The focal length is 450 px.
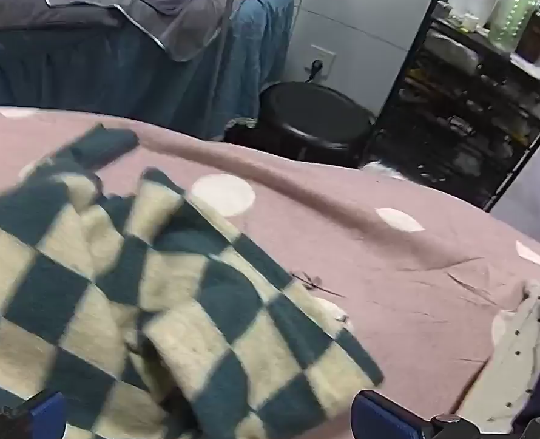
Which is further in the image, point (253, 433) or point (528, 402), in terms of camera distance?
point (253, 433)

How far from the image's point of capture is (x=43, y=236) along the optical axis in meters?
0.32

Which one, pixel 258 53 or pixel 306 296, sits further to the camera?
pixel 258 53

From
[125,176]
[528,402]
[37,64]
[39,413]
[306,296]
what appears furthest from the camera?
[37,64]

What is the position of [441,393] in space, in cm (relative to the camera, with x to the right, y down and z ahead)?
(15.9, 15.0, 36.6)

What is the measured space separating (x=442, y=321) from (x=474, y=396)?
0.354 feet

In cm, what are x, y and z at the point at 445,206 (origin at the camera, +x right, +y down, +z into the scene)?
(23.0, -2.2, 56.3)

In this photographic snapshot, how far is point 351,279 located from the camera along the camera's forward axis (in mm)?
457

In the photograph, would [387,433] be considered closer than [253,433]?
Yes

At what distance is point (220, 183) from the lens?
0.53 metres

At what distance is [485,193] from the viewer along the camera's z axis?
3.408ft

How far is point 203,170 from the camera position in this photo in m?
0.55

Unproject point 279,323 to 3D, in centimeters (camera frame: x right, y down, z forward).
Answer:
(0.8, 8.0, 34.5)

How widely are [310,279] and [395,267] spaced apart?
0.316 feet

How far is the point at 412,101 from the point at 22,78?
0.96 metres

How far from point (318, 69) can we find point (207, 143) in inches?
41.27

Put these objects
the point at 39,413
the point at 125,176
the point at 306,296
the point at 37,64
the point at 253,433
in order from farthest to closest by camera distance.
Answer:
the point at 37,64, the point at 125,176, the point at 306,296, the point at 253,433, the point at 39,413

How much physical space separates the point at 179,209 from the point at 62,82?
2.553 feet

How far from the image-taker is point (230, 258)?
1.242 feet

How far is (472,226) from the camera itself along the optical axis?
0.54m

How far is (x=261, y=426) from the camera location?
1.040 ft

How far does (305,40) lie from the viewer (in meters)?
1.48

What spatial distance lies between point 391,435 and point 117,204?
351 mm
